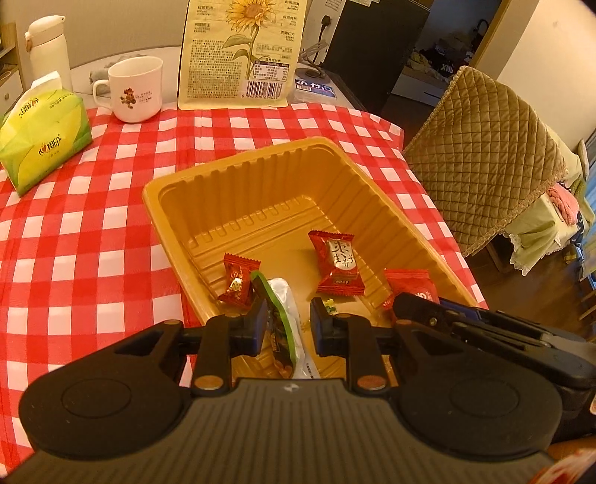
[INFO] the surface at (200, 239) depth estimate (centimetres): 27
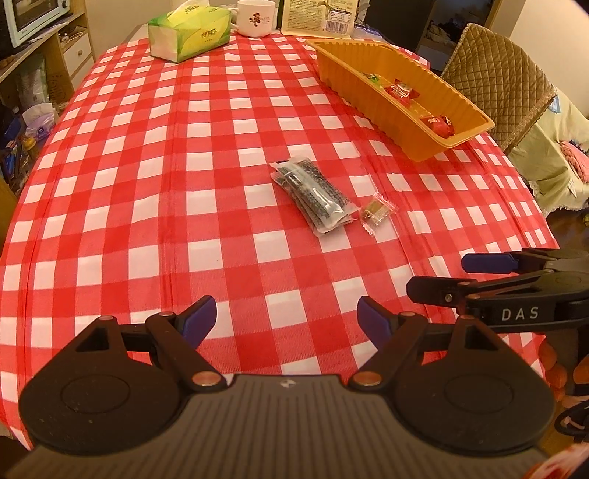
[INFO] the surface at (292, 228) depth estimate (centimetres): 25
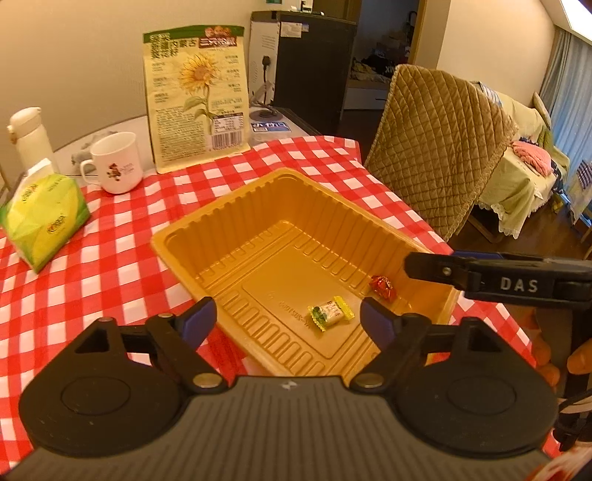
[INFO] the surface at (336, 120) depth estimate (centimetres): 103
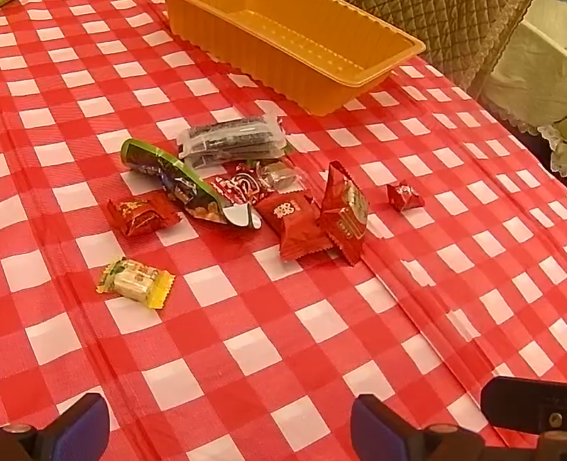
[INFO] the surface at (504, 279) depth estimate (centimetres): 45
